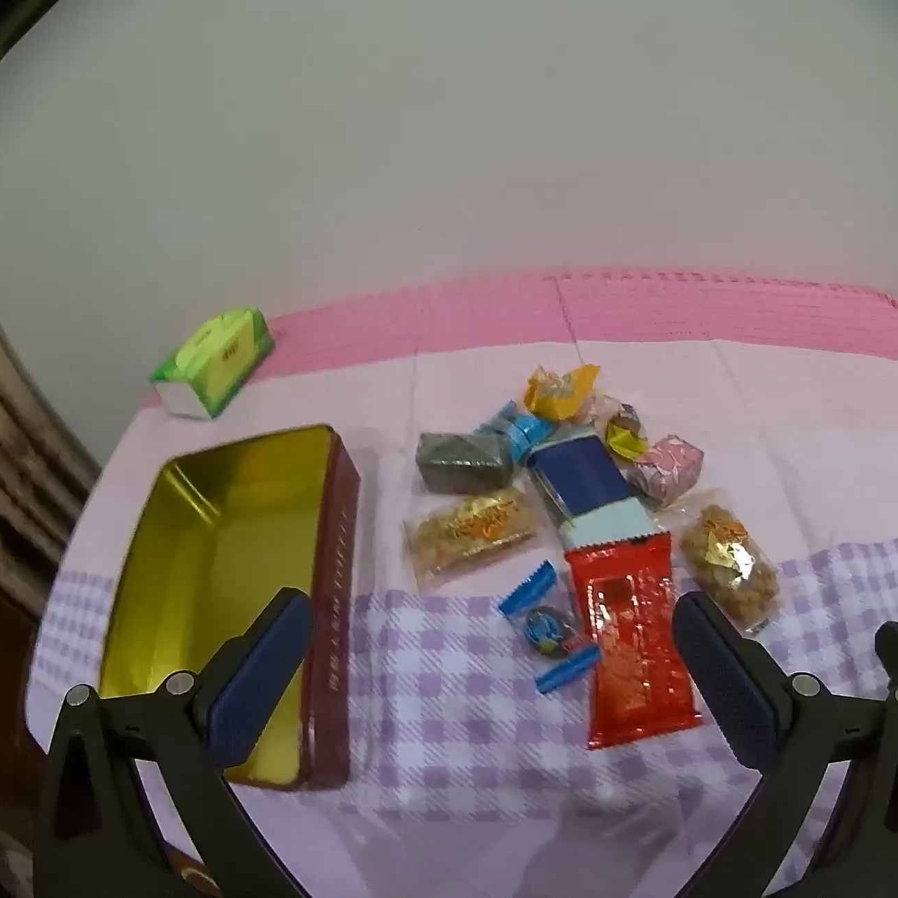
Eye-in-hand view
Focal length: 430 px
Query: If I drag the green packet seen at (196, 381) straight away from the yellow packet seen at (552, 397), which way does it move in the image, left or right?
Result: left
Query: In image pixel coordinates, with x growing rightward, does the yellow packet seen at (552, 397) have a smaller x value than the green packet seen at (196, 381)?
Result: no
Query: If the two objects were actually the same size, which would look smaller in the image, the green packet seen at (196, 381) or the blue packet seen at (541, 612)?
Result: the green packet
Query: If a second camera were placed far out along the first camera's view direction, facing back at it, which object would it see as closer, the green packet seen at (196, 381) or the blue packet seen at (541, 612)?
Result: the green packet
